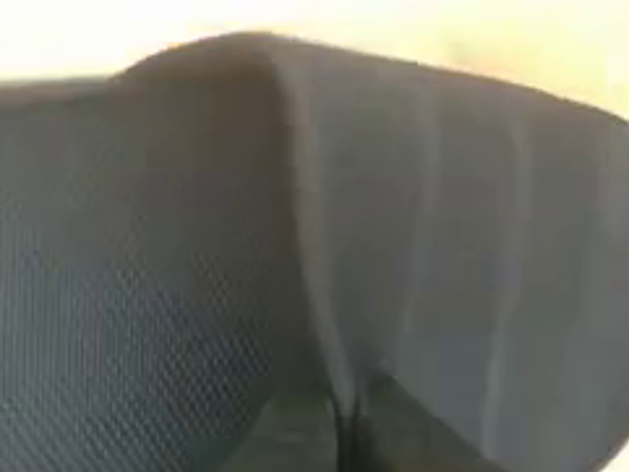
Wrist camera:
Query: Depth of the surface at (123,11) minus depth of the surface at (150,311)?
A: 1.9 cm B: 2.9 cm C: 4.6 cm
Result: B: 2.9 cm
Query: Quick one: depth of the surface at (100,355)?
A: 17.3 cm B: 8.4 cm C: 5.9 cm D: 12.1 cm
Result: D: 12.1 cm
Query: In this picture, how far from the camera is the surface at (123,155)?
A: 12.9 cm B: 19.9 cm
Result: A: 12.9 cm
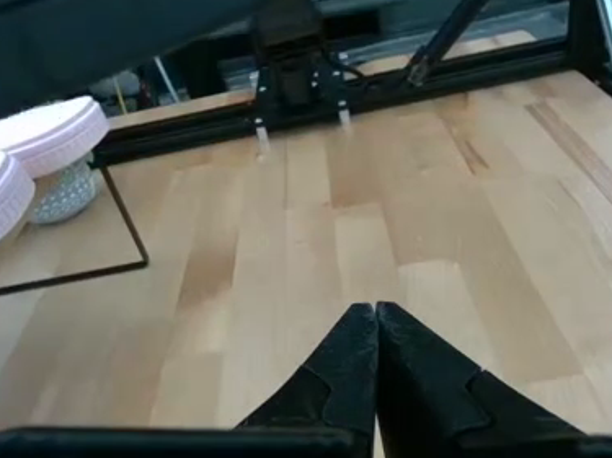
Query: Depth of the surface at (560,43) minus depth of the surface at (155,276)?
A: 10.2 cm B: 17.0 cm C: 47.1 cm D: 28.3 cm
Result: B: 17.0 cm
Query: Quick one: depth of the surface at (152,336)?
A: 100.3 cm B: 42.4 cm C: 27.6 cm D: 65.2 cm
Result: B: 42.4 cm
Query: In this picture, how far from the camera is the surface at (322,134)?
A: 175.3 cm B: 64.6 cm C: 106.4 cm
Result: B: 64.6 cm
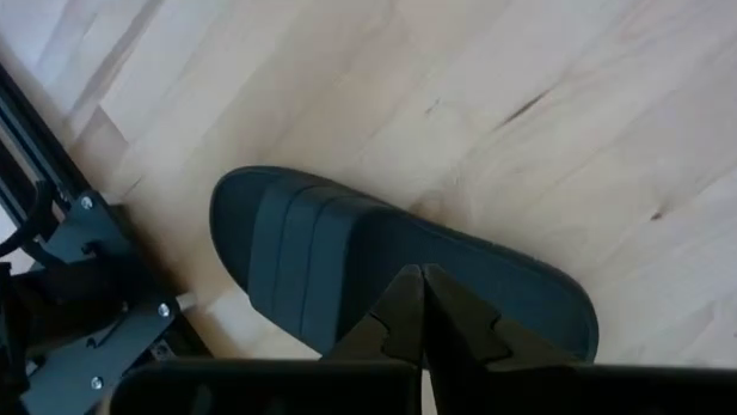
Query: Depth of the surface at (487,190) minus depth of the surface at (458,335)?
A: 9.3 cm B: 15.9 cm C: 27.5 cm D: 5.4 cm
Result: B: 15.9 cm
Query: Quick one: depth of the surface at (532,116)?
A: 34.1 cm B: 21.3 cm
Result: B: 21.3 cm
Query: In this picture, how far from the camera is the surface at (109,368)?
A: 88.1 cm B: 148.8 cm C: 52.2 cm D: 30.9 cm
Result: D: 30.9 cm
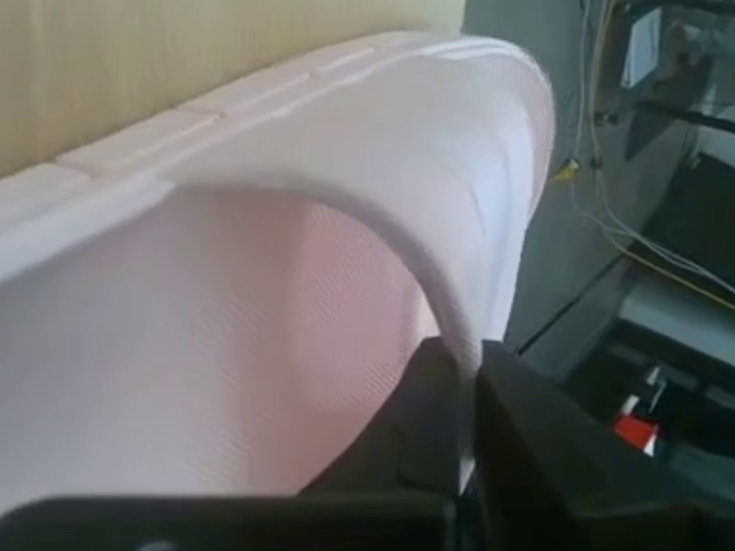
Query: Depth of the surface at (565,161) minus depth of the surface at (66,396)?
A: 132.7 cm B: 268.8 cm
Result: B: 268.8 cm
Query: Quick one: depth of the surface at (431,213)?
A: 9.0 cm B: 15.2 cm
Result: A: 9.0 cm
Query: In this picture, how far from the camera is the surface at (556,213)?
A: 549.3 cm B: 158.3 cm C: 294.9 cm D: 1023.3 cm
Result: C: 294.9 cm
